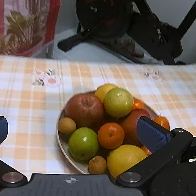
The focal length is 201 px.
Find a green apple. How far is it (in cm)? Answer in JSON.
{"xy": [83, 143], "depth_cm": 26.7}
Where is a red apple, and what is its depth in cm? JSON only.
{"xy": [84, 109], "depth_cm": 30.1}
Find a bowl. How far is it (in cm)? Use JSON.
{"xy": [63, 145], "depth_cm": 28.5}
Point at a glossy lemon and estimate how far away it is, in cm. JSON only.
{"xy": [126, 159], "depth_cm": 24.1}
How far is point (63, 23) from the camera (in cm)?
162.0
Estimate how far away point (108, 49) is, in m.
1.533
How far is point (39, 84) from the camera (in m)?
0.415
